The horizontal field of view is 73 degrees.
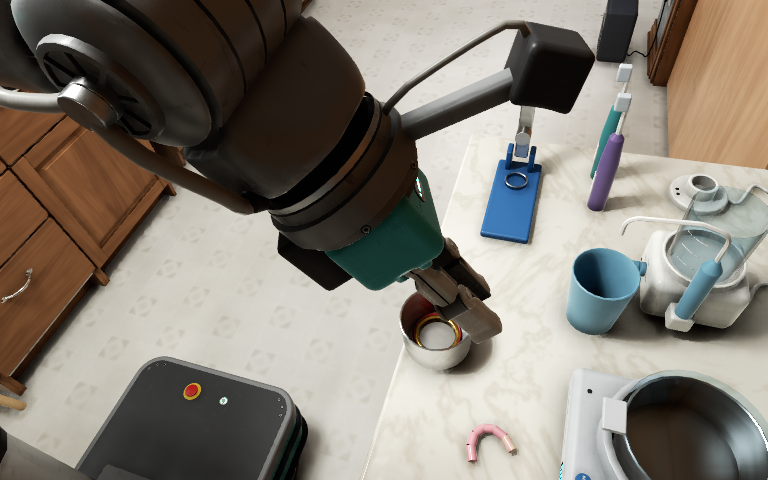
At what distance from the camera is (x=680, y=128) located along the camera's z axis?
2.031 m

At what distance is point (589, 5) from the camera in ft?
9.848

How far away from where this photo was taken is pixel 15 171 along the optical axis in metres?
1.563

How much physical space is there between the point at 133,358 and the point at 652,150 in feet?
7.203

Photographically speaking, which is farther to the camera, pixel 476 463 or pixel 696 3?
pixel 696 3

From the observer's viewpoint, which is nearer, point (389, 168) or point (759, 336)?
point (389, 168)

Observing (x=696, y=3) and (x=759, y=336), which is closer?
(x=759, y=336)

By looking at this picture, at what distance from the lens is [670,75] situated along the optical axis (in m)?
2.393

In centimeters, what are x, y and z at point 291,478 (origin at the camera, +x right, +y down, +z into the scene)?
(-26.1, 67.3, 145.6)

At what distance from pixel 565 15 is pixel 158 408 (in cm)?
286.7

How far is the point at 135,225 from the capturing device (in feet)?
7.160

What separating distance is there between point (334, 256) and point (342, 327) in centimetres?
160.7

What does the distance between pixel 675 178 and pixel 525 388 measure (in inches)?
19.72

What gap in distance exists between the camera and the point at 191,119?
155mm

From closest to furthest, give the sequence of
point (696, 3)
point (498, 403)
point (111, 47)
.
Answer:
1. point (111, 47)
2. point (498, 403)
3. point (696, 3)

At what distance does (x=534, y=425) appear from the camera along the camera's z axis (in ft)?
2.193

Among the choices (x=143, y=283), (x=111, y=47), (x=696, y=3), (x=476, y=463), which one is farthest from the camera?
(x=696, y=3)

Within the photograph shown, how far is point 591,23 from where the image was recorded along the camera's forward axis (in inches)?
113.20

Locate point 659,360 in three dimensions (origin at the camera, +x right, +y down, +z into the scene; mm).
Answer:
(378, 165, 708)

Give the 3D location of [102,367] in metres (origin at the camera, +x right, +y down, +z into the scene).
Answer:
(-0.971, 0.440, 1.778)

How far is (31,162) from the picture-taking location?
1.607m

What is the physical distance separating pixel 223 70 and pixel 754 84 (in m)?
1.464

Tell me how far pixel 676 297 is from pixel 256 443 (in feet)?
3.339
